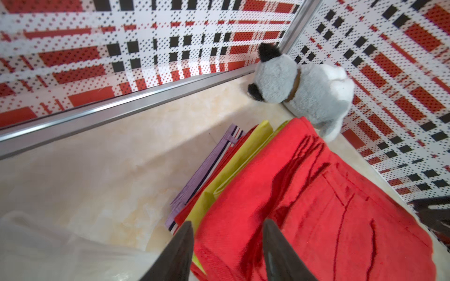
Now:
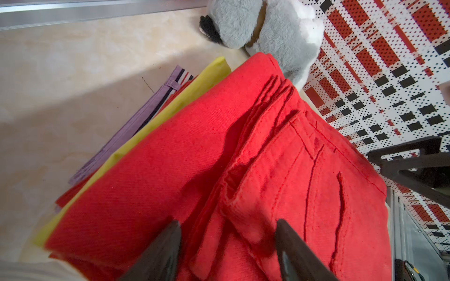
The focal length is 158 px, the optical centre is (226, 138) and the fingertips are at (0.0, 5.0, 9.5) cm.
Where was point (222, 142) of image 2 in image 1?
[270, 188]
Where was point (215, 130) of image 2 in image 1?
[265, 180]
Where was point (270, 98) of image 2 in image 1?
[305, 154]
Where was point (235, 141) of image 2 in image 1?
[279, 188]
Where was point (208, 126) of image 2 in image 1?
[260, 177]
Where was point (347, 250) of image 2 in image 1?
out of view
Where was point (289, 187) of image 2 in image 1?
[321, 227]
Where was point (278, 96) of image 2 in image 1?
[311, 152]
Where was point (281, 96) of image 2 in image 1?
[314, 151]
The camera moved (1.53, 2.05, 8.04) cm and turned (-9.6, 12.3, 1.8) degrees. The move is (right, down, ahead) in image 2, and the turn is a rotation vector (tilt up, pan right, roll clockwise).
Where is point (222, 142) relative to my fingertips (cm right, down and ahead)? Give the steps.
In image 1: (270, 188)
Lens distortion: small, but non-square pixels can throw off triangulation
Estimated depth ≈ 12.8 cm
Right of the camera = (x - centre x) * depth / focal length = (222 - 226) * 12.8 / 158 = -0.3 cm
Down from the camera = (y - centre y) * depth / focal length = (142 - 138) * 12.8 / 158 = 0.3 cm
Offset = (right, down, depth) - fingertips = (-0.3, 0.3, 12.8) - (0.0, 5.0, 9.5) = (-0.3, -4.7, 3.3) cm
If I closed now, would that point be between the fingertips? no
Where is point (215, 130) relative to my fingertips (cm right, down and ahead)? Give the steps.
In image 1: (265, 180)
Lens distortion: small, but non-square pixels can throw off triangulation
Estimated depth ≈ 12.8 cm
Right of the camera = (x - centre x) * depth / focal length = (215 - 226) * 12.8 / 158 = -0.9 cm
Down from the camera = (y - centre y) * depth / focal length = (130 - 138) * 12.8 / 158 = -0.6 cm
Offset = (right, down, depth) - fingertips = (-0.9, -0.6, 12.8) - (0.0, 5.0, 9.5) = (-0.9, -5.6, 3.3) cm
If I closed now, would that point be between the fingertips? no
